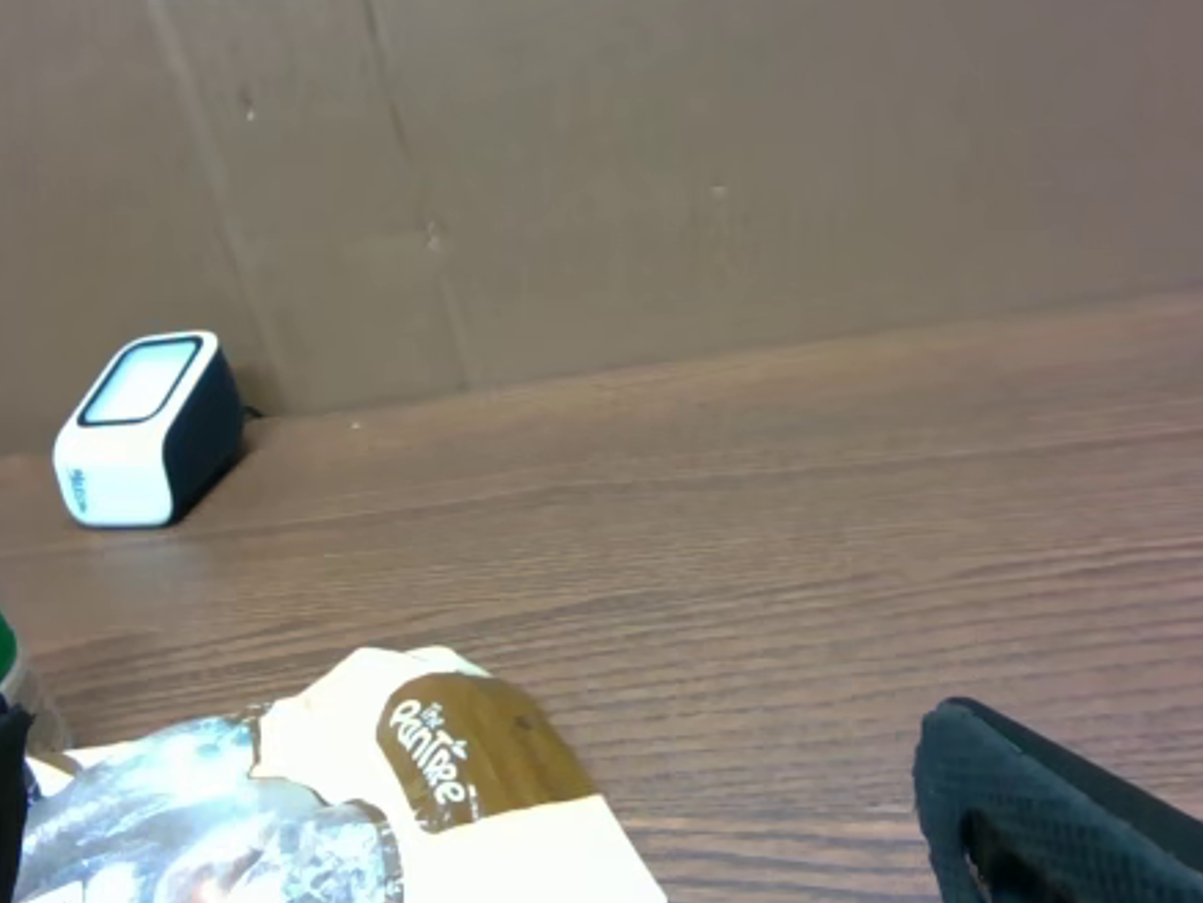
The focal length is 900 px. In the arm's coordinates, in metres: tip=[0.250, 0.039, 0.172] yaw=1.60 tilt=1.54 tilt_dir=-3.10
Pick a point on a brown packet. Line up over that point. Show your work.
Brown packet: pixel (410, 734)
Spot straight below the gripper: below the picture
Offset right in the picture ~ -0.065 m
Offset up in the picture ~ 0.158 m
Picture right, in the arm's axes = (cos(yaw), sin(yaw)) = (cos(1.60), sin(1.60)) = (-0.029, 1.000)
Picture up, in the arm's axes = (-sin(yaw), cos(yaw)) = (-1.000, -0.029)
Move = offset right * picture right + offset up * picture up = -0.065 * (-0.029, 1.000) + 0.158 * (-1.000, -0.029) = (-0.156, -0.070) m
Goal = tip + move = (0.250, 0.039) + (-0.156, -0.070) = (0.094, -0.031) m
Length of the move = sqrt((-0.156)**2 + (-0.070)**2) = 0.171 m
Lined up already (within 0.02 m)? 0.171 >= 0.02, so no
